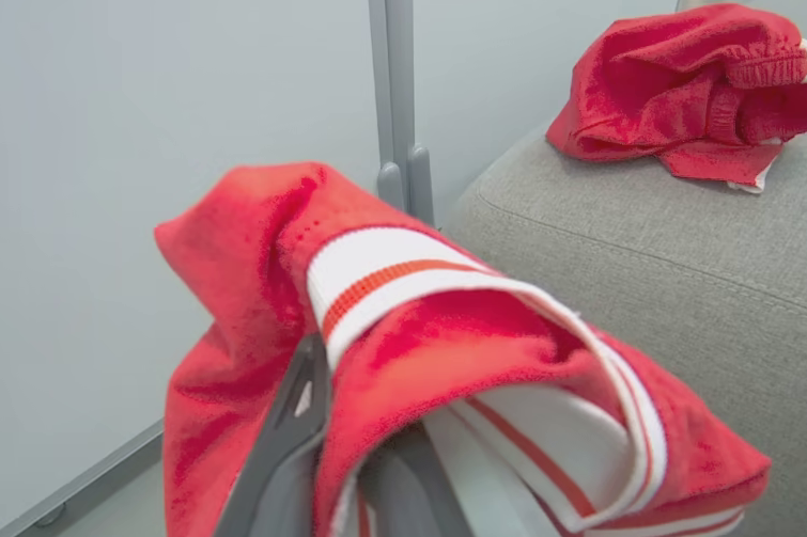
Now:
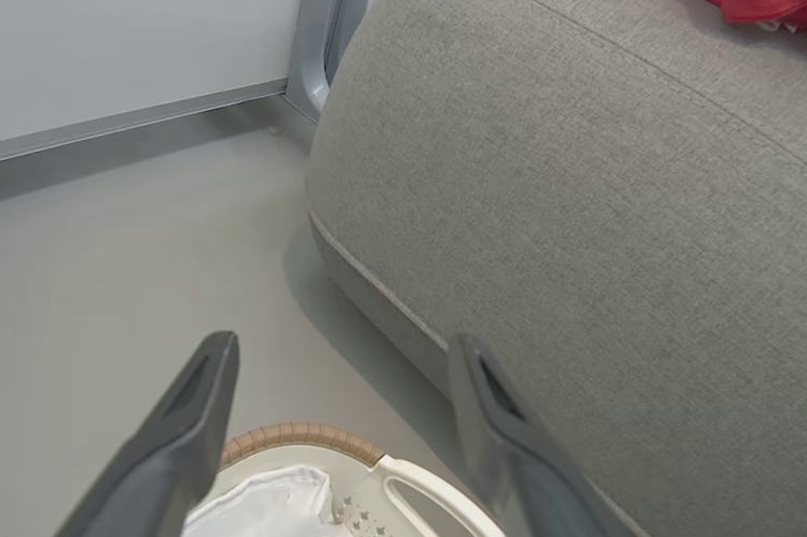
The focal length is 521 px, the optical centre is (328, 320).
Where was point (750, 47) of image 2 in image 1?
[740, 218]
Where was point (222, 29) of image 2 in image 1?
hidden
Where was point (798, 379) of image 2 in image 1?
out of view
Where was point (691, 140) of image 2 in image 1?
[714, 311]
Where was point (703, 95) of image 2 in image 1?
[713, 274]
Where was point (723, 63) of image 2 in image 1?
[721, 242]
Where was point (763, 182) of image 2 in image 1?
[785, 332]
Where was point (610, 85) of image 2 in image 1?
[637, 282]
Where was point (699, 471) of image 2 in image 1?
out of view
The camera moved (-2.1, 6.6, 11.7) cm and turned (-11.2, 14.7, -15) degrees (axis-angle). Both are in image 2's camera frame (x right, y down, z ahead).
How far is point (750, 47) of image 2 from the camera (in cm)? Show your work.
In image 1: (740, 218)
Lens distortion: too large to triangulate
Depth by eye ≈ 25.4 cm
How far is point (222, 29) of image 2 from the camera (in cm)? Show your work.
In image 1: hidden, so can't triangulate
Depth by eye ≈ 54.5 cm
